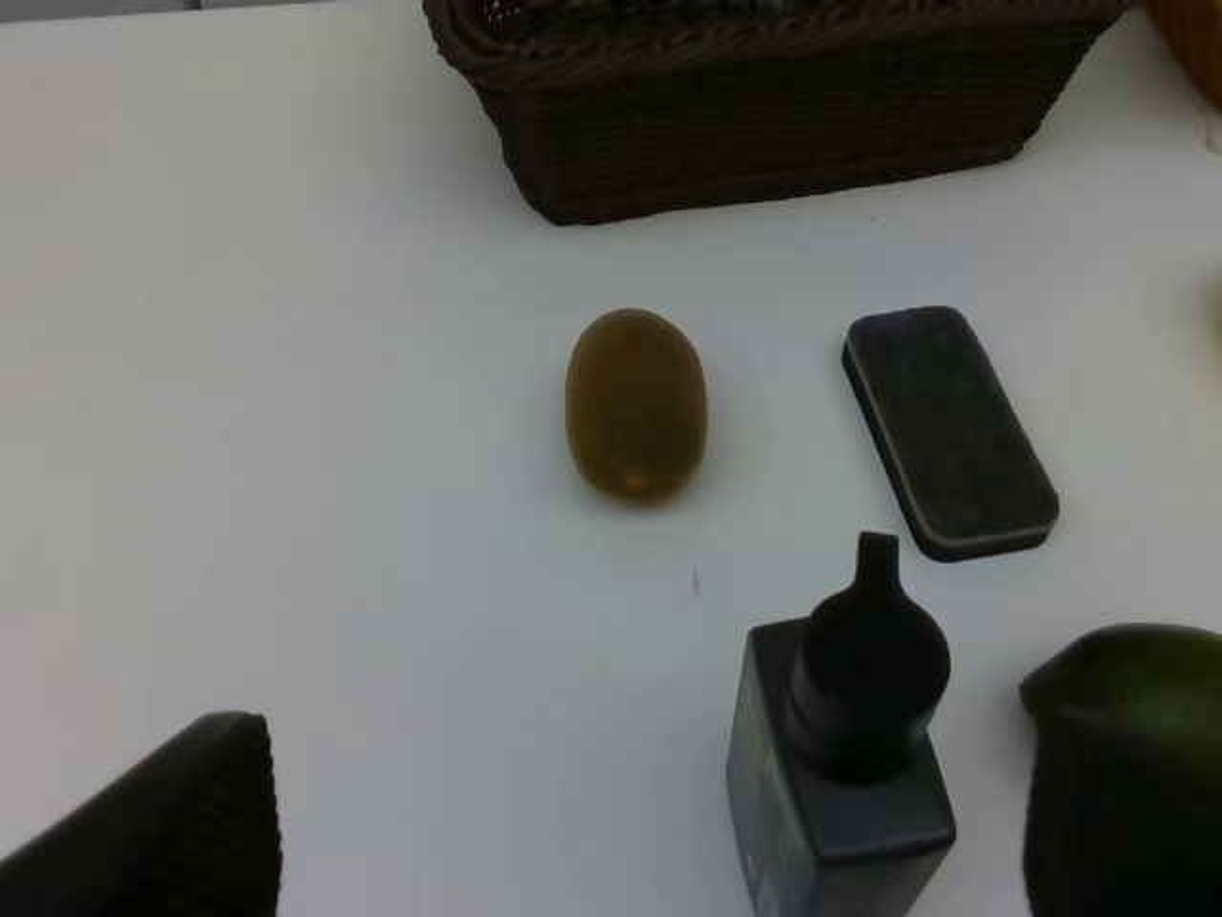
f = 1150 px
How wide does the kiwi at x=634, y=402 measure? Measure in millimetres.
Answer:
53 mm
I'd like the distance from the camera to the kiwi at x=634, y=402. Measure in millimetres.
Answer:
426 mm
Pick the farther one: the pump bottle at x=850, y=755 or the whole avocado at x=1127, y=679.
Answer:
the whole avocado
